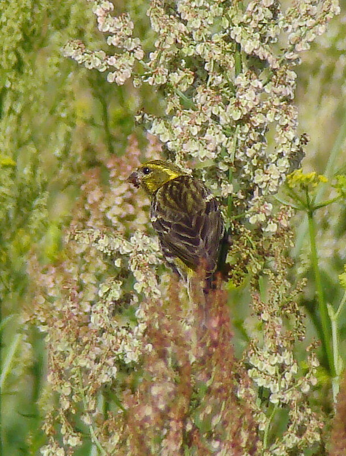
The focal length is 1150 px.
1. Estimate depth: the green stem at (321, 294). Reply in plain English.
The z-distance from the camera to the green stem at (321, 294) is 82.9 centimetres.
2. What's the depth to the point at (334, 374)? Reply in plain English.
Along the camera's viewing axis, the point at (334, 374) is 82.5 centimetres out.
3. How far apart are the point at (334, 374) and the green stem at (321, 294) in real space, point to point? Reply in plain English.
distance from the point at (334, 374) to the green stem at (321, 294) is roughly 5.8 centimetres
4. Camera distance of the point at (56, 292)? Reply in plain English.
From the lens, the point at (56, 292) is about 86.3 centimetres away.
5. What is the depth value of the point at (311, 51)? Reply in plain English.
The picture puts the point at (311, 51) at a depth of 82.8 centimetres.
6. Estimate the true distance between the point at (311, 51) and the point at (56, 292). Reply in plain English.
The actual distance between the point at (311, 51) and the point at (56, 292) is close to 25.8 centimetres.
